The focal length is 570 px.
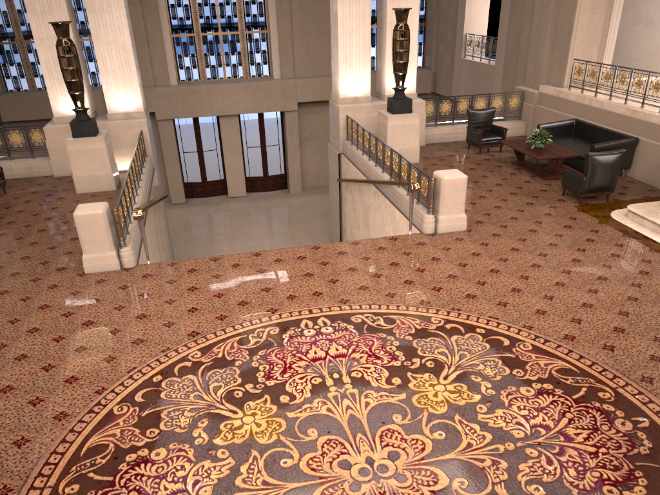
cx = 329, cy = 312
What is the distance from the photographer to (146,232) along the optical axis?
8932mm

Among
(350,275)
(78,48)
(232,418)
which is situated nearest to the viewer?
(232,418)

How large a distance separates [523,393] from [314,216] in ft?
43.9

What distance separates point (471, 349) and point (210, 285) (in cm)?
325

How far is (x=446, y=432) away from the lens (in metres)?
4.58

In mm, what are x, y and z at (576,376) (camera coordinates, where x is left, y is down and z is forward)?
(-2250, 579, 5183)

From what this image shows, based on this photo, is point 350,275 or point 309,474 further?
point 350,275

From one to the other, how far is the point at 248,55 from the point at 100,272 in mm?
13180

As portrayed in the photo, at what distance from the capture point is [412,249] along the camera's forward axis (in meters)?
7.78

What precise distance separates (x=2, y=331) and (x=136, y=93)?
6.88 meters

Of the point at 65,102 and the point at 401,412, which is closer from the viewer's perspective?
the point at 401,412

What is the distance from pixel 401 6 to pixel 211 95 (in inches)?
309

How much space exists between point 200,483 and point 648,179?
9396mm

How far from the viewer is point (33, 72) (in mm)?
17051

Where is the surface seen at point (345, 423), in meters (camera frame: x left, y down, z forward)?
(-0.13, 0.92, 4.71)

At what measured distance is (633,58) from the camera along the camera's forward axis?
58.1ft

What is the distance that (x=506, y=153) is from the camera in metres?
12.1

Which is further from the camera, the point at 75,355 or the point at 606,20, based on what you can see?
the point at 606,20

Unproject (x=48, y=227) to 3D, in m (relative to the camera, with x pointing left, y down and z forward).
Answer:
(4.41, -1.33, 8.91)

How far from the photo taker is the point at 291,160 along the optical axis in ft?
62.7

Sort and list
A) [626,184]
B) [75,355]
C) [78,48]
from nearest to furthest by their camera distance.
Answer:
[75,355] < [626,184] < [78,48]

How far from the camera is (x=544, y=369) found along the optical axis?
528 cm

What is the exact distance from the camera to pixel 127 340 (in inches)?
233
